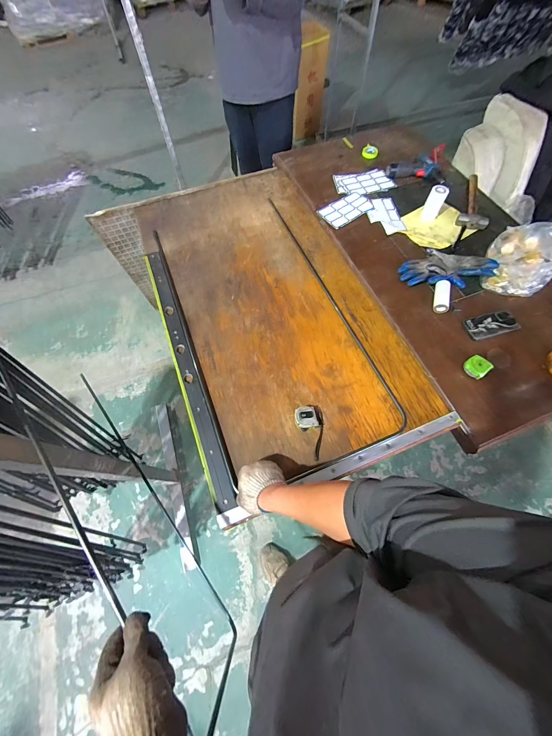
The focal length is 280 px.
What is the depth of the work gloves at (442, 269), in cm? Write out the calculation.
Opposite edges: (399, 268), (495, 273)
True size ≈ 31.9 cm
Size in the image = √((495 − 399)² + (273 − 268)²) = 96 px
Distance = focal length × true size / size in the image = 280 × 31.9 / 96 = 93.0 cm
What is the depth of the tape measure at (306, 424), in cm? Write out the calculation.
Opposite edges: (295, 409), (319, 458)
True size ≈ 13.6 cm
Size in the image = √((319 − 295)² + (458 − 409)²) = 55 px
Distance = focal length × true size / size in the image = 280 × 13.6 / 55 = 69.2 cm
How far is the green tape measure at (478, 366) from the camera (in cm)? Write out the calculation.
Opposite edges: (467, 375), (486, 359)
True size ≈ 6.7 cm
Size in the image = √((486 − 467)² + (375 − 359)²) = 25 px
Distance = focal length × true size / size in the image = 280 × 6.7 / 25 = 75.0 cm
